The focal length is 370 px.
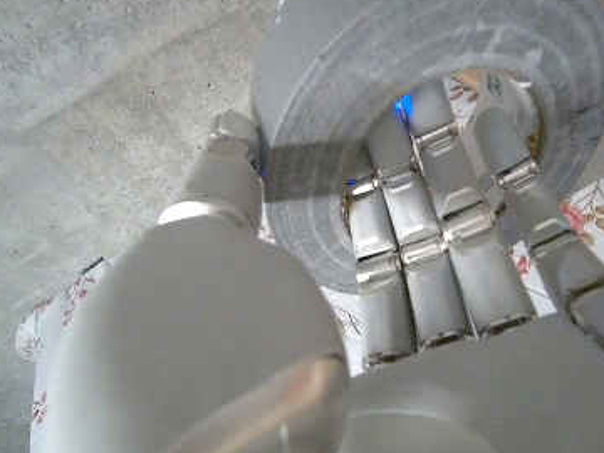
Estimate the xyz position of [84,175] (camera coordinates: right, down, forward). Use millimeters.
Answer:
(-445, -96, 873)

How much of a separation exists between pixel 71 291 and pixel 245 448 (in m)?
0.884

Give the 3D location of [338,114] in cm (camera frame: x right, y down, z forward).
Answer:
(1.0, -2.7, 10.0)

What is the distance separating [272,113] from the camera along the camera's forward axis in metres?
0.103

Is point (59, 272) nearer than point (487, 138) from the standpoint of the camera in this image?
No

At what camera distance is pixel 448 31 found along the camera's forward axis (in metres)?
0.089

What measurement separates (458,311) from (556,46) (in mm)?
71

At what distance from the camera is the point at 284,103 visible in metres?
0.098

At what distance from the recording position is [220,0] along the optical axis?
0.779m

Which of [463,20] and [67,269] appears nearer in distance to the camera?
[463,20]

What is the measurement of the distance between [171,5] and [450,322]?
820mm

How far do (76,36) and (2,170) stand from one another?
0.927 feet

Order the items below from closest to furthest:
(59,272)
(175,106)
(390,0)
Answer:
(390,0)
(175,106)
(59,272)

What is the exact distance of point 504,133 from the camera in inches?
4.38

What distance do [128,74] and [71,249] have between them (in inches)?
15.94

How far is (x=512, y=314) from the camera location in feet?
0.272

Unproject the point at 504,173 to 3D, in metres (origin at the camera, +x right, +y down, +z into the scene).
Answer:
(0.062, -0.015, 0.107)

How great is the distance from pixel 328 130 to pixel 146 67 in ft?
2.631

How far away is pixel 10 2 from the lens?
27.09 inches

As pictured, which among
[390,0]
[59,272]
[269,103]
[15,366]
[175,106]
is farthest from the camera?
[15,366]

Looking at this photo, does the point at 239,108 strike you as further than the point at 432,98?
Yes

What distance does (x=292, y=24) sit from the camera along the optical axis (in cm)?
10.3

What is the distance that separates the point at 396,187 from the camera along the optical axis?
0.115 m
